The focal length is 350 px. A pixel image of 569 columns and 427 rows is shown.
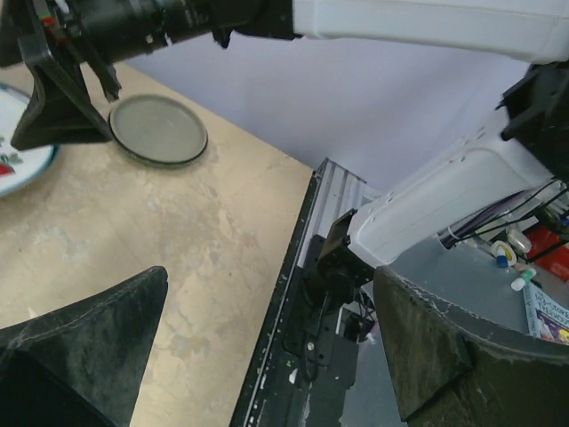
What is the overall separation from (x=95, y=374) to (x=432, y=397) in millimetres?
89

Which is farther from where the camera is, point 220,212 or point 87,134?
point 220,212

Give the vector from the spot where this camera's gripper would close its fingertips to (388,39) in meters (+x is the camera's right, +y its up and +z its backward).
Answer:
(0.078, 0.150, -0.095)

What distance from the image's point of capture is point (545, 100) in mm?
237

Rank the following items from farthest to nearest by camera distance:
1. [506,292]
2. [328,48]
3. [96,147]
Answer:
[506,292] → [328,48] → [96,147]

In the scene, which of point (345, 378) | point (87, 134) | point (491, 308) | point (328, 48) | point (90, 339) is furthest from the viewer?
point (491, 308)

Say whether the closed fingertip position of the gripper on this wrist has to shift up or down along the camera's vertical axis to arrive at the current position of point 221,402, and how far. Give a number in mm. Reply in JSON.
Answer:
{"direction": "down", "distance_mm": 184}

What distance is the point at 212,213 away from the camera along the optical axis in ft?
1.708

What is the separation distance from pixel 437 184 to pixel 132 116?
1.501 feet

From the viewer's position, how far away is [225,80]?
2.072 feet

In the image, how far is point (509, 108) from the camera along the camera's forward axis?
27.7 cm

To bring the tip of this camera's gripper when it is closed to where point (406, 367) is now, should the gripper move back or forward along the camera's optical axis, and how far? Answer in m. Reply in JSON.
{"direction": "back", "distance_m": 0.041}

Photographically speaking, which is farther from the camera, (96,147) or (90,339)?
(96,147)

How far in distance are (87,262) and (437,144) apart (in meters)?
0.578

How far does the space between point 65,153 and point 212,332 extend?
0.314m

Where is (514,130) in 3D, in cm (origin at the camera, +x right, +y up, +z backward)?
(16.2, 6.2, -24.6)

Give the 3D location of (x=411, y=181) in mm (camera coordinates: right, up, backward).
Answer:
(121, 34, -341)

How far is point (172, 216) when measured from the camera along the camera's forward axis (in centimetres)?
48.7

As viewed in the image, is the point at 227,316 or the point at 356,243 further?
the point at 227,316

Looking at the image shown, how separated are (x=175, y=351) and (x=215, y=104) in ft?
1.520

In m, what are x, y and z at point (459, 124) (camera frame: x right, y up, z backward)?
(0.287, 0.156, -0.578)

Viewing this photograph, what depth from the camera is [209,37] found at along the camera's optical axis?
0.585m

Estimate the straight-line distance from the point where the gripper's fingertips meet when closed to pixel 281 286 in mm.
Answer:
362

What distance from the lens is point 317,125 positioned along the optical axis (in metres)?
0.657

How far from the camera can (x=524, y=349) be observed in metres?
0.063

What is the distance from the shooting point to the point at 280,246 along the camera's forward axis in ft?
1.784

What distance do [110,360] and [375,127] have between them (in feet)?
1.986
